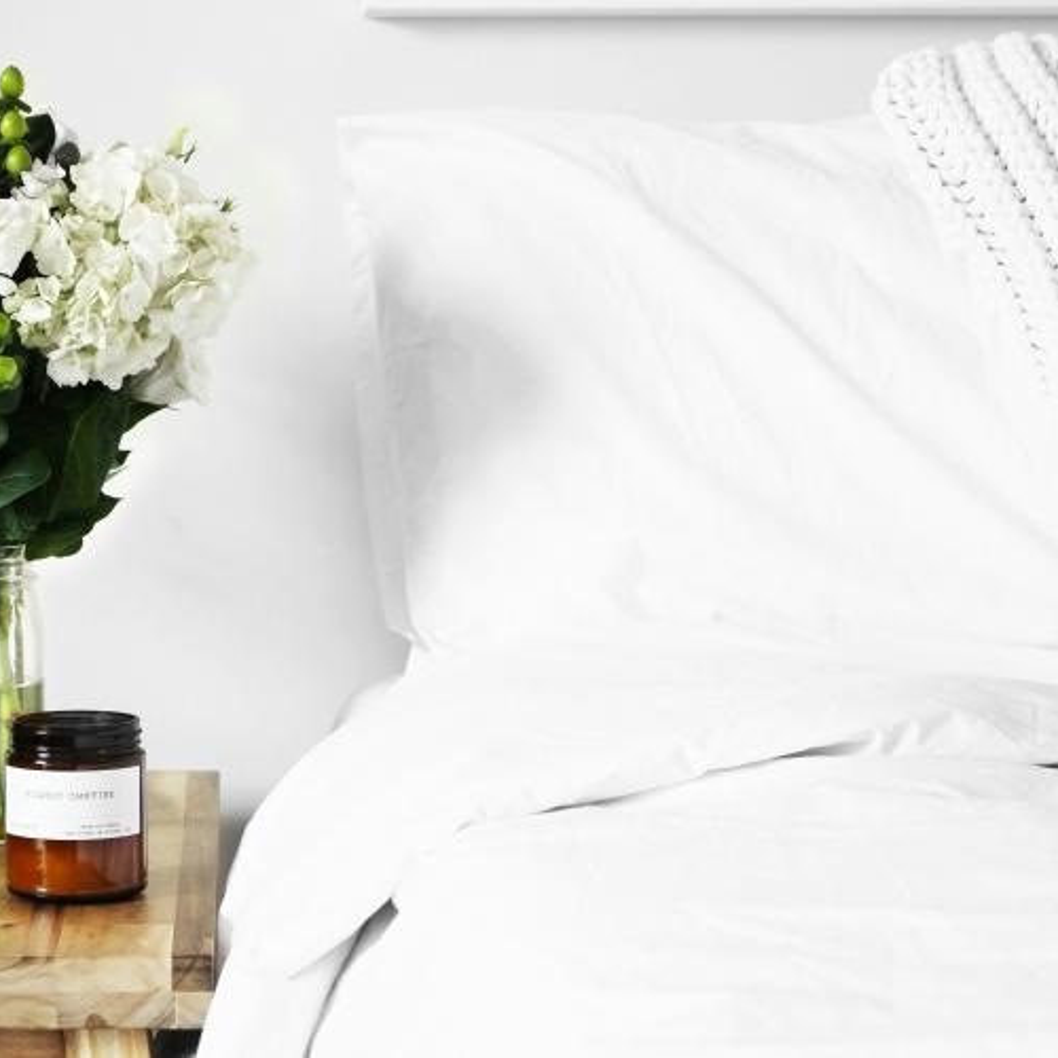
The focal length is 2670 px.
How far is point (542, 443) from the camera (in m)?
1.667
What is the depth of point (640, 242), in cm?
168.9
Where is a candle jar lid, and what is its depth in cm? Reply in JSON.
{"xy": [75, 735], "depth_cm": 142.6}
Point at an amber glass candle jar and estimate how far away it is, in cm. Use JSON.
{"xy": [75, 807], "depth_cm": 142.0}
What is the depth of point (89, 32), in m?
1.840
